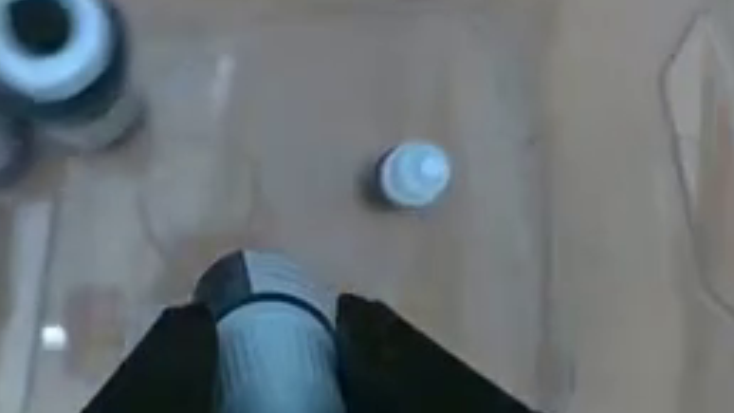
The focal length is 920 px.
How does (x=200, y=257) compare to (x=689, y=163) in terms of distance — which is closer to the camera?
(x=200, y=257)

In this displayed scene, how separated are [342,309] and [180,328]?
0.019 meters

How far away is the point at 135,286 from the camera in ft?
0.929

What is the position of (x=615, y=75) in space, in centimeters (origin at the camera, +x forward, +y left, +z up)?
(31.3, -7.7, 4.2)

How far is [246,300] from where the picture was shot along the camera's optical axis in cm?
10.5

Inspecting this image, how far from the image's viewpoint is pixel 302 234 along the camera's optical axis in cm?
29.3

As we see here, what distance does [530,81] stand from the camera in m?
0.308

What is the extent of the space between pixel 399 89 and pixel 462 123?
0.022m

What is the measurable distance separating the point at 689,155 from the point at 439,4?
0.092 m

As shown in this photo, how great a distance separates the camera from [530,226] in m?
0.305

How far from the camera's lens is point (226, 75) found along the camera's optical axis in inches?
11.51

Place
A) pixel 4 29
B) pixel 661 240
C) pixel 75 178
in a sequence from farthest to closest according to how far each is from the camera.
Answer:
1. pixel 661 240
2. pixel 75 178
3. pixel 4 29

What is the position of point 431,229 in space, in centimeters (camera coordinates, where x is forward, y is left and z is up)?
(30.0, -1.8, -0.7)

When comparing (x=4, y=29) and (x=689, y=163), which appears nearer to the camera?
(x=4, y=29)

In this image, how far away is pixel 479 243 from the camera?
30.2 cm

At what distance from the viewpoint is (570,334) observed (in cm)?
30.5

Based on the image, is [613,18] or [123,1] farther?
[613,18]

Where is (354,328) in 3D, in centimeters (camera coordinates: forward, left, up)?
(9.8, 0.2, -1.3)

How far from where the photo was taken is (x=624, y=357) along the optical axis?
0.307 metres

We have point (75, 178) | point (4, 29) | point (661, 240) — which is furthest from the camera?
point (661, 240)

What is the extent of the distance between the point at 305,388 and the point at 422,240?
0.680 ft

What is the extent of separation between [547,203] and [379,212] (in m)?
0.053

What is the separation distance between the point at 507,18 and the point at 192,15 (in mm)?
102
